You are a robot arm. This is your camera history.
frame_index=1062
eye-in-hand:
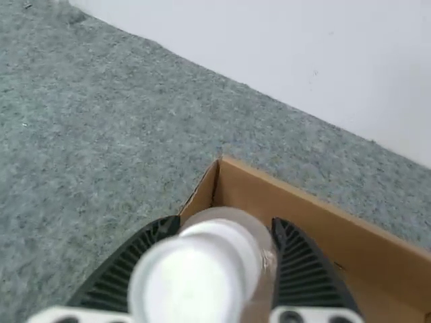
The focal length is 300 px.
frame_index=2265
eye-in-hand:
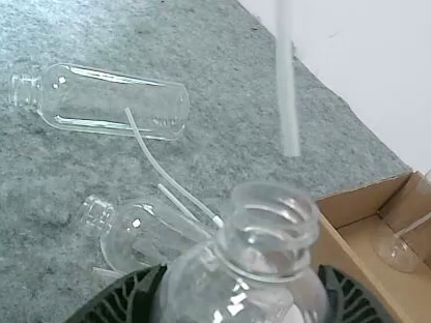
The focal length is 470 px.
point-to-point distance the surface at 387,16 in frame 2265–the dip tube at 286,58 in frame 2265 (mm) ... 122
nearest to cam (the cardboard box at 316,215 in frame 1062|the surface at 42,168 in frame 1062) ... cardboard box at 316,215 in frame 1062
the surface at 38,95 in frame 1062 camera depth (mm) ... 263
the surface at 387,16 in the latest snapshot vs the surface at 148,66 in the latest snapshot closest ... surface at 148,66 in the latest snapshot
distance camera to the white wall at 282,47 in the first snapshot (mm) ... 252
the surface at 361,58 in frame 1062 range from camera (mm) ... 227
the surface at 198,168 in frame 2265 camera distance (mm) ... 337
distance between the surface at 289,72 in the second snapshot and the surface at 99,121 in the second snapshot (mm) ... 276
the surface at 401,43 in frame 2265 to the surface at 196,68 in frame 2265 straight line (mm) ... 218
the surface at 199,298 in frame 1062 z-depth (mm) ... 77
